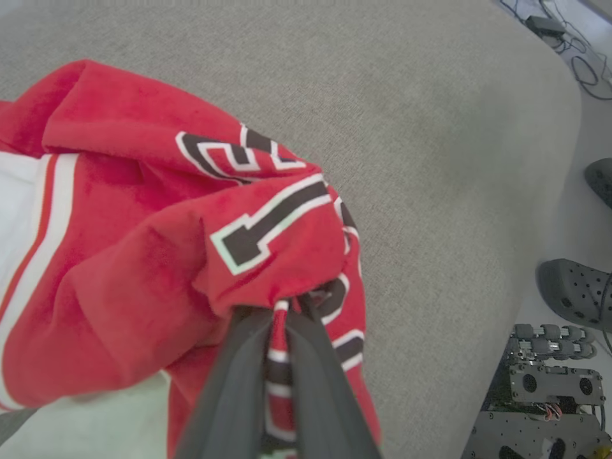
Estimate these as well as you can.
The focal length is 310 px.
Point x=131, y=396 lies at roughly 0.138 m from the camera.
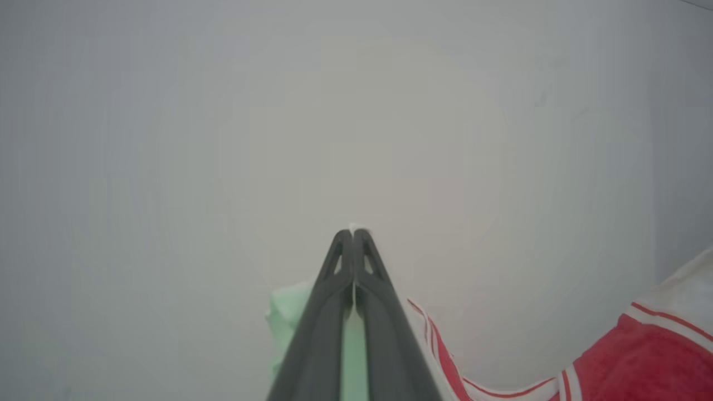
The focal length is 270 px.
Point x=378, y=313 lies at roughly 0.068 m from the camera.
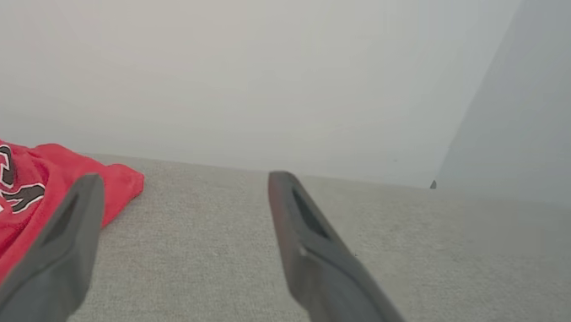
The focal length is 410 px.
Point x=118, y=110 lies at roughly 0.594 m from the camera.
